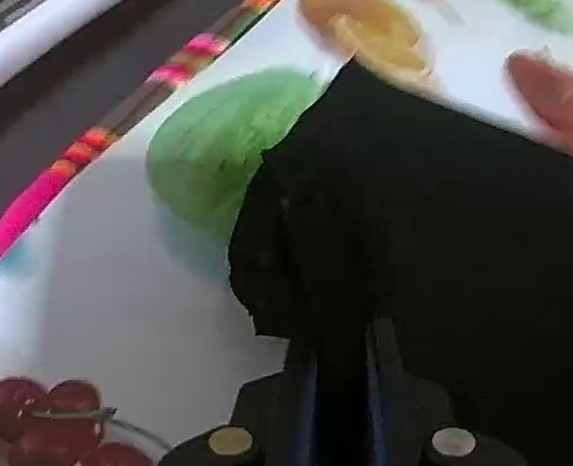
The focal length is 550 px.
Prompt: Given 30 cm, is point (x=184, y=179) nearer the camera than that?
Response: yes

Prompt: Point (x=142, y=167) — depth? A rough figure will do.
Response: 17 cm

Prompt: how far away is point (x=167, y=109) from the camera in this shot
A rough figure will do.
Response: 19 cm

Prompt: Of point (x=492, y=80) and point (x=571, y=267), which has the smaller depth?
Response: point (x=571, y=267)

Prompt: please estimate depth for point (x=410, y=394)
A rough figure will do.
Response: 9 cm

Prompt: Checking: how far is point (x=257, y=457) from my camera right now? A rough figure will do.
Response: 8 cm

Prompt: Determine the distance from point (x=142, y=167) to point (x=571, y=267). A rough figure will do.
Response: 15 cm

